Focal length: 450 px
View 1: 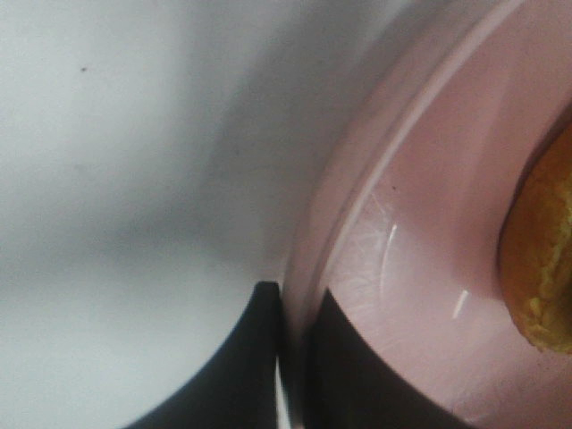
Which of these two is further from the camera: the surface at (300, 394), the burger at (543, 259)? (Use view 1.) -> the burger at (543, 259)
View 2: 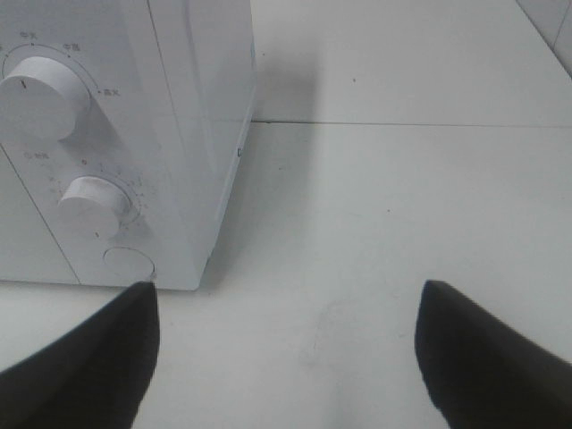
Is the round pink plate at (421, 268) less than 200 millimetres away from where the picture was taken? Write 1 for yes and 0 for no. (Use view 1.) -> 1
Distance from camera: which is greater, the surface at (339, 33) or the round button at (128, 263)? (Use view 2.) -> the surface at (339, 33)
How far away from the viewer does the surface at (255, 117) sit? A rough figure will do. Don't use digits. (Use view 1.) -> one hundred seventeen millimetres
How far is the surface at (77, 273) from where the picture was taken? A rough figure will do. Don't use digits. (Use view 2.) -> three hundred thirty-four millimetres
